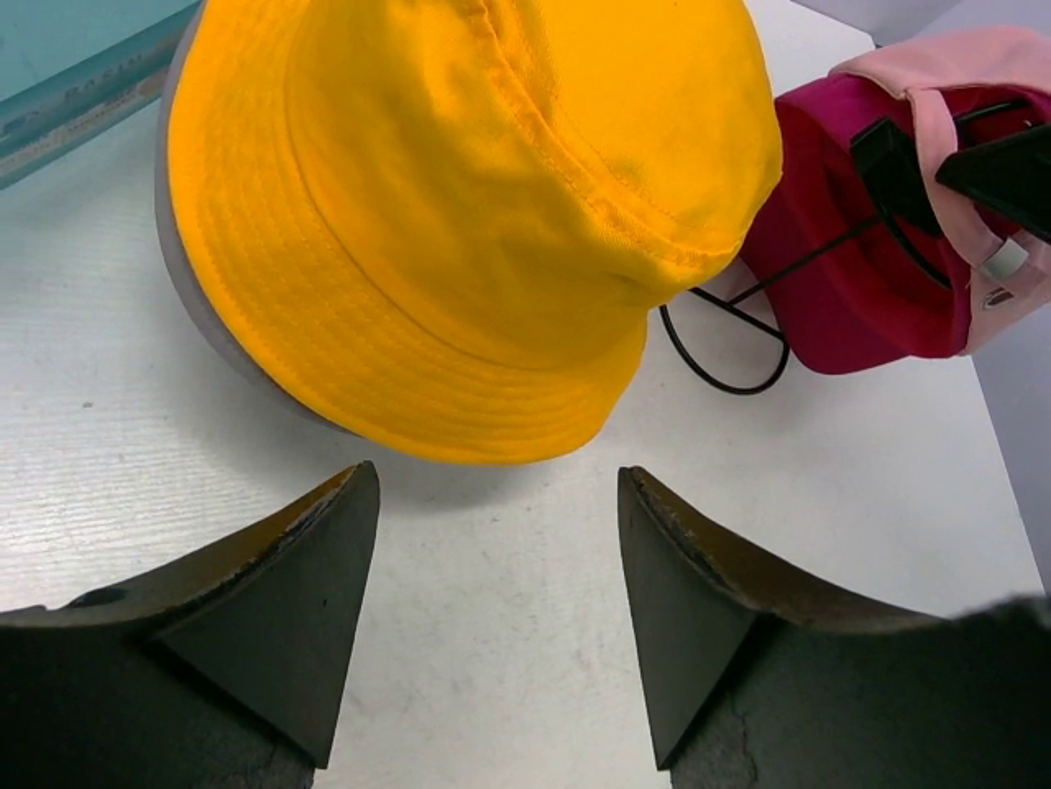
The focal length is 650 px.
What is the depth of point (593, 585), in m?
0.397
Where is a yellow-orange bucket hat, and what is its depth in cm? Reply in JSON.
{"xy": [439, 201], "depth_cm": 18.3}
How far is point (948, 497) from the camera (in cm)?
61.1
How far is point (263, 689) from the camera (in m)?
0.084
